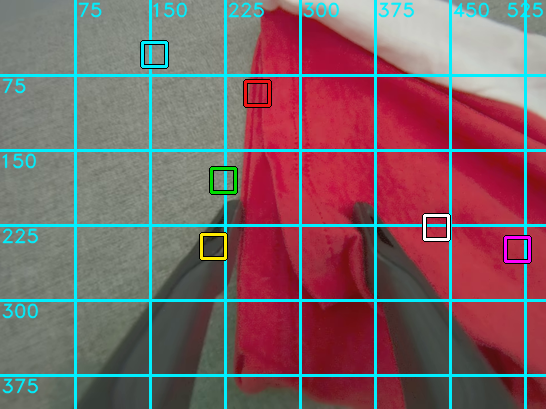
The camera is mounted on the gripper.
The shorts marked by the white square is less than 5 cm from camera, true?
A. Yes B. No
B. No
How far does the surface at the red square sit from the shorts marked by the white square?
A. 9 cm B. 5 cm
A. 9 cm
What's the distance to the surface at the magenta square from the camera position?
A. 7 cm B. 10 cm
B. 10 cm
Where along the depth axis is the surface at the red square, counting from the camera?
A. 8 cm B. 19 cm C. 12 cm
C. 12 cm
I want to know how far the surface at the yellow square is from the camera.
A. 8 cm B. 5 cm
A. 8 cm
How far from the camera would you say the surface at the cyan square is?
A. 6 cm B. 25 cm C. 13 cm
C. 13 cm
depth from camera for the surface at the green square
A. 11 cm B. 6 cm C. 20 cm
A. 11 cm
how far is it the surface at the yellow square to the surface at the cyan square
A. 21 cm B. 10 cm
B. 10 cm
